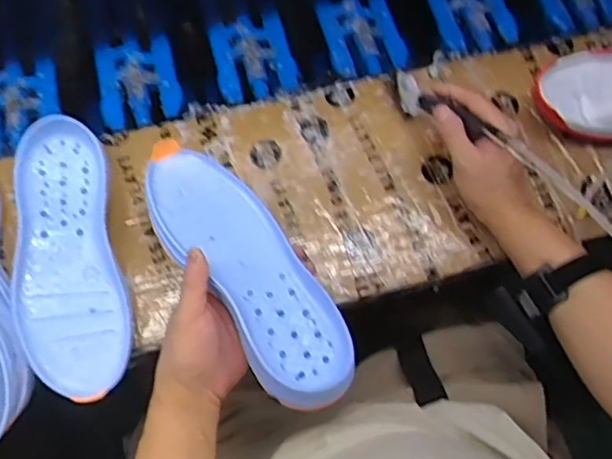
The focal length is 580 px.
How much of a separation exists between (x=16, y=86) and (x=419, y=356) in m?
0.55

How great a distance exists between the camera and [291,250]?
0.53 metres

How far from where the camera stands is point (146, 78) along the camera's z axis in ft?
2.21

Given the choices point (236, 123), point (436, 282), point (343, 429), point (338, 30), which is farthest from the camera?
point (338, 30)

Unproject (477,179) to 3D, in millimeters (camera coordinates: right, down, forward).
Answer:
(156, -46, 529)

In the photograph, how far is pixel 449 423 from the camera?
533 mm

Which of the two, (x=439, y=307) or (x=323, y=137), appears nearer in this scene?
(x=323, y=137)

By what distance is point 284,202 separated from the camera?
1.929 feet

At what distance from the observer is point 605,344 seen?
46.0cm

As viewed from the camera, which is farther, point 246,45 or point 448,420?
point 246,45

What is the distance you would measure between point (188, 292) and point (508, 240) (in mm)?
288

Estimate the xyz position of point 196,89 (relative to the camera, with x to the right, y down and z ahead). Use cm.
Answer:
(-17.8, -22.7, 93.8)

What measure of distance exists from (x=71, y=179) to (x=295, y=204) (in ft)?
0.73

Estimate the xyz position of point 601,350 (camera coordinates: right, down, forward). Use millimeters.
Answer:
(235, 97, 462)

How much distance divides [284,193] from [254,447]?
0.26 metres

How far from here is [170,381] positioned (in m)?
0.48

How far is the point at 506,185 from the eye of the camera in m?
0.52

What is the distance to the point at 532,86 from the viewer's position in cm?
60.4

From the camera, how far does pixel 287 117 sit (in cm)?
61.8

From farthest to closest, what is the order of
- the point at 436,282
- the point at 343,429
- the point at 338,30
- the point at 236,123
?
the point at 338,30, the point at 236,123, the point at 436,282, the point at 343,429

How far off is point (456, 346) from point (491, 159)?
221 millimetres

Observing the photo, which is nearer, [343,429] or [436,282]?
[343,429]

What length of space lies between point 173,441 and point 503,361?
36.1 centimetres
